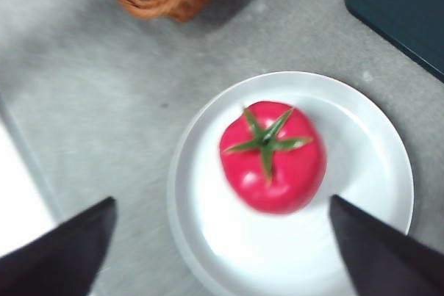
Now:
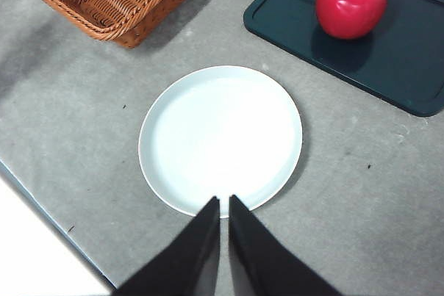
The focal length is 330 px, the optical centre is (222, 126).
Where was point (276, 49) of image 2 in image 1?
[390, 49]
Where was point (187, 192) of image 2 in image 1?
[226, 250]
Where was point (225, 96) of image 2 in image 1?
hidden
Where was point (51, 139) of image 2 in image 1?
[80, 134]
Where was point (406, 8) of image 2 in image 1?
out of view
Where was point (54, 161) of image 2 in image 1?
[79, 163]
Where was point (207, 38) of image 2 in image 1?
[286, 19]
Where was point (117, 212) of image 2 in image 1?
[139, 249]
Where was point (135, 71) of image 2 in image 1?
[184, 57]
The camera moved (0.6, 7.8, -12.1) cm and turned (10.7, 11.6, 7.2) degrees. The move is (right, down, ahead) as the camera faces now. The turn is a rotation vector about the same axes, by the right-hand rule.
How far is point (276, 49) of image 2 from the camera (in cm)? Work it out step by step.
Same point in image 1: (390, 49)
Lens distortion: small
Without the rotation = (390, 49) rotated by (-10.7, -11.6, -7.2) degrees = (303, 101)
Shift in y = 101 - 49 = 52 px
Pixels from centre = 101 - 126 = -25 px
Depth = (focal length * move down - pixels from centre * move ahead) / shift = (330 * 7.8 - (-25) * (-12.1)) / 52 = (2574 - 302.5) / 52 = 2271.5 / 52 = 43.7 cm
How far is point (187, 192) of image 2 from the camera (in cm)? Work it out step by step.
Same point in image 1: (226, 250)
Lens distortion: small
Without the rotation = (226, 250) rotated by (-10.7, -11.6, -7.2) degrees = (177, 332)
Shift in y = 332 - 192 = 140 px
Pixels from centre = 332 - 126 = 206 px
Depth = (focal length * move down - pixels from centre * move ahead) / shift = (330 * 7.8 - 206 * (-12.1)) / 140 = (2574 - (-2492.6)) / 140 = 5066.6 / 140 = 36.2 cm
